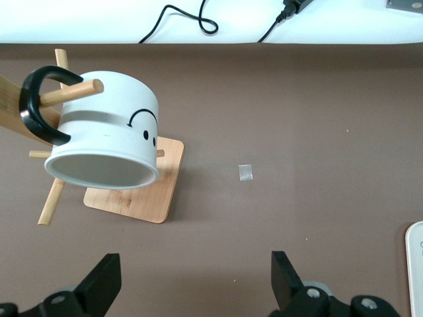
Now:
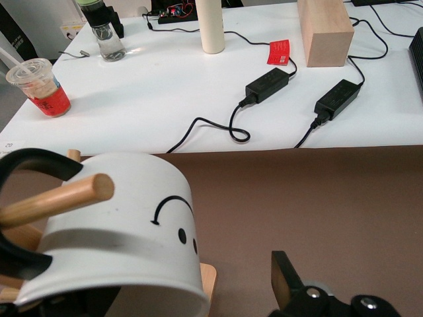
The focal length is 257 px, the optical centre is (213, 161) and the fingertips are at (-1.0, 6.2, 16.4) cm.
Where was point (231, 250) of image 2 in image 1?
[196, 129]
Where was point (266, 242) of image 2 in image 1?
[224, 125]
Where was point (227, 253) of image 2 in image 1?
[193, 131]
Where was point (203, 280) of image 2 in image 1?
[174, 151]
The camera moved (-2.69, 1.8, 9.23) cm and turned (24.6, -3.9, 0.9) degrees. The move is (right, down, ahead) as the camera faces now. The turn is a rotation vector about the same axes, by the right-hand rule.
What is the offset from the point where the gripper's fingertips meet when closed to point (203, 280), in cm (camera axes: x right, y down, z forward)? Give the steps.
Same point in image 1: (174, 151)
Lens distortion: small
Without the rotation = (174, 151) rotated by (-24.6, 3.9, -0.9) degrees = (190, 267)
Shift in x = 190 - 203 = -13 px
Pixels from centre = 190 - 213 = -23 px
Depth = (focal length * move right - pixels from centre * move ahead) / shift = (257 * (-2.69) - (-23) * 9.23) / (-13) = (-691.33 - (-212.29)) / (-13) = -479.04 / (-13) = 36.8 cm
Right of the camera ≈ -1.4 cm
Down from the camera ≈ 17.2 cm
Offset = (right, down, depth) - fingertips = (-1.4, 17.2, 36.8) - (-1.0, 6.2, 16.4) = (-0.4, 11.0, 20.4) cm
Is that point where the fingertips would close? no
